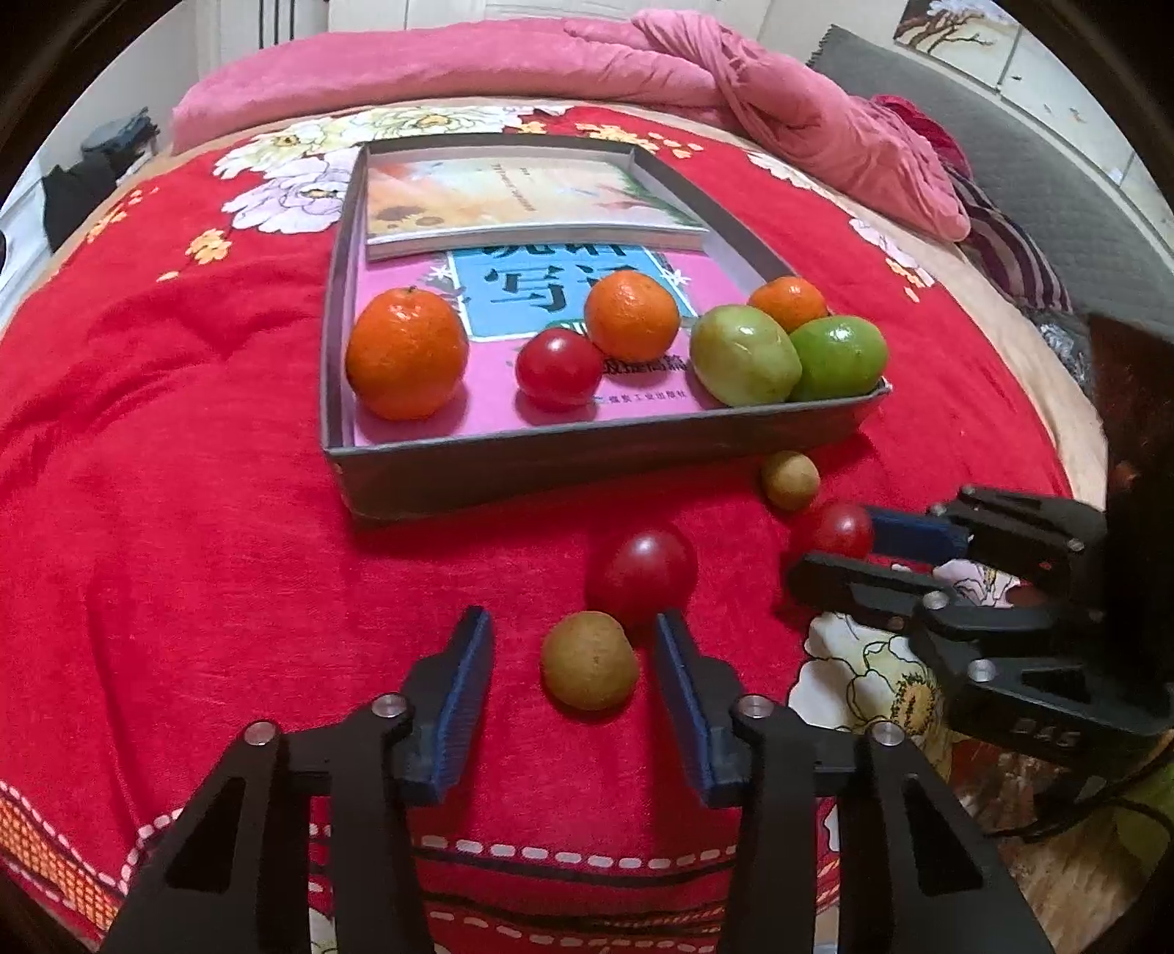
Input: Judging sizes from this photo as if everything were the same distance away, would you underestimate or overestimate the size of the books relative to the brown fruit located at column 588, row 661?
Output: Underestimate
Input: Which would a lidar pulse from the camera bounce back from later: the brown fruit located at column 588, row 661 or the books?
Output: The books
